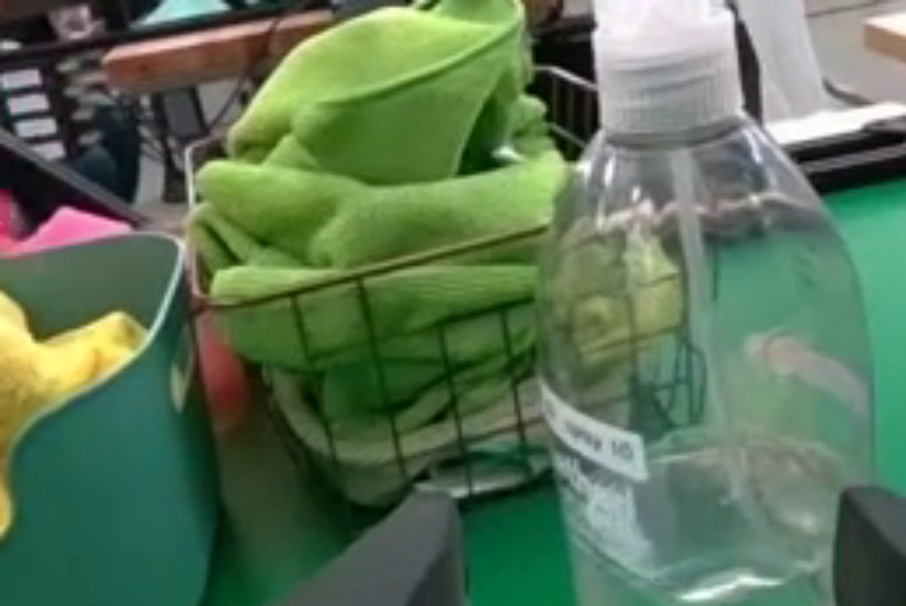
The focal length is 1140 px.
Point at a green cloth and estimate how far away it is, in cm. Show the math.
Location: (390, 162)
Edges: (294, 54), (517, 385)
Apparent span = √((517 − 294)² + (385 − 54)²) = 399 px
Physical span ≈ 16.2 cm
Depth = focal length × physical span / apparent span = 1140 × 16.2 / 399 = 46.3 cm
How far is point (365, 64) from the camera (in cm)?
44.4
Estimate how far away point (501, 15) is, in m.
0.459
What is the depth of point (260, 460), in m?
0.558
